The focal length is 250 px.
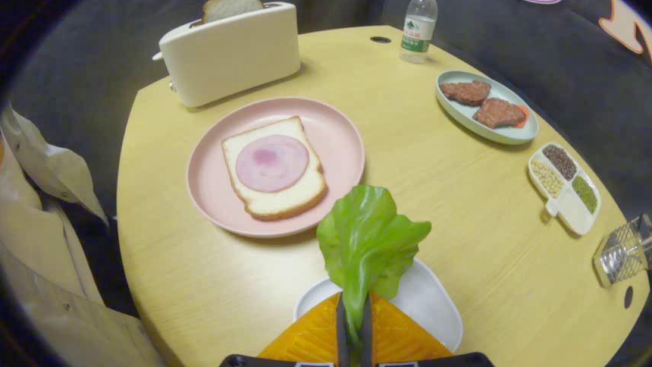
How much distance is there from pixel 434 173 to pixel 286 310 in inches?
9.55

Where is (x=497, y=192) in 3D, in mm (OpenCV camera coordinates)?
(218, 9, 263)

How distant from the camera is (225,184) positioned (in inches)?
10.44

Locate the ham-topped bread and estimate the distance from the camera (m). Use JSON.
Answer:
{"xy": [274, 169], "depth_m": 0.256}

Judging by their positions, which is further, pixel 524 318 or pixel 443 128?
pixel 443 128

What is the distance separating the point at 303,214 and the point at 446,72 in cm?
39.1

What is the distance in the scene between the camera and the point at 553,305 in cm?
16.1

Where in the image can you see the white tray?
(434, 301)

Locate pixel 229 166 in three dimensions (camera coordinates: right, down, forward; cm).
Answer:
(-10.8, -2.3, 26.2)

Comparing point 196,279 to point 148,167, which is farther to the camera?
point 148,167

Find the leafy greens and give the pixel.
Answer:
[368,244]

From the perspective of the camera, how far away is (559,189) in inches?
9.24

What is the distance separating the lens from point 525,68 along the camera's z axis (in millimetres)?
399

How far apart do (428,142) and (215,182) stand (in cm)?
27.7

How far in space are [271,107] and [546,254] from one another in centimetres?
42.2

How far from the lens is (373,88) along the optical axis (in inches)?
15.47

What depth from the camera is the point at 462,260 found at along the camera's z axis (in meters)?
0.22

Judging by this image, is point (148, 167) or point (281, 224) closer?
point (281, 224)

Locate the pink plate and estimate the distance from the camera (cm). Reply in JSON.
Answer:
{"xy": [209, 191], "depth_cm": 25.7}

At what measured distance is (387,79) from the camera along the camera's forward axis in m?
0.41

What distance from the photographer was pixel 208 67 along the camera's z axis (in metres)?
0.31
